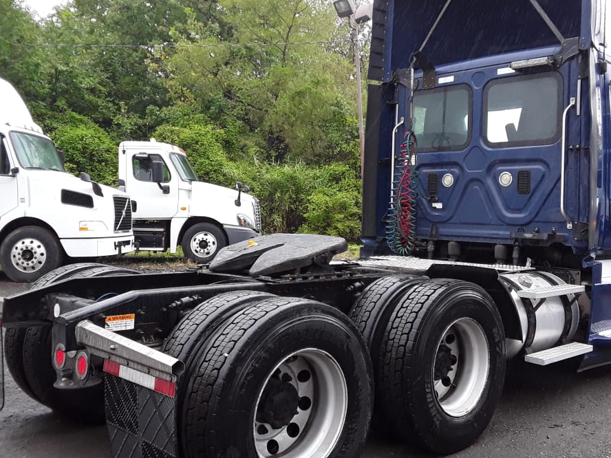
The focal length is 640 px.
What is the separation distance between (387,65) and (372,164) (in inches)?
36.7

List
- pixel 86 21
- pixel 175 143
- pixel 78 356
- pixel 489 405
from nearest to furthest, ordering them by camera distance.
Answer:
pixel 78 356
pixel 489 405
pixel 175 143
pixel 86 21

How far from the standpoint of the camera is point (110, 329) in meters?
2.99

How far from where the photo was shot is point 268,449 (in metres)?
2.91

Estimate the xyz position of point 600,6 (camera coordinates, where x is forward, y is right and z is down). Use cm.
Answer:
(473, 226, -171)

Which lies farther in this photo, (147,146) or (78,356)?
(147,146)

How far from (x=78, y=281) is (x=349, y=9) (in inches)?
491

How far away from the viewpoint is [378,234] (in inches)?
234

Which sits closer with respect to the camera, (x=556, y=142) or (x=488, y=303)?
(x=488, y=303)

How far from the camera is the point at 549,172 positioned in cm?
486

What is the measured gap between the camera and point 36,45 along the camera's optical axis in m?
20.9

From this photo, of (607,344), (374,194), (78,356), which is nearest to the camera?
(78,356)

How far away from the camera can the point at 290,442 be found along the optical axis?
2.98m

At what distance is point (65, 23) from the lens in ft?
87.8

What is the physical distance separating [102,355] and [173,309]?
0.51m

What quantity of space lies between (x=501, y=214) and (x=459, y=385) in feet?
5.98

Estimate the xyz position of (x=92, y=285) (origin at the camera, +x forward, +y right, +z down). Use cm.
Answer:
(381, -124, 33)

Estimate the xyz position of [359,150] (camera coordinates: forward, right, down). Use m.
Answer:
(18.81, 1.61, -2.32)

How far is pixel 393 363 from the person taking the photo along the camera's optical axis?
11.2 feet

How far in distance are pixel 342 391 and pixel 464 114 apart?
3.16 meters

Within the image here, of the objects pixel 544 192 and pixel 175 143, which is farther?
pixel 175 143

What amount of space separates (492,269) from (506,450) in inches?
45.8

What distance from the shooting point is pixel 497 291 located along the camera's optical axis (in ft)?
13.9
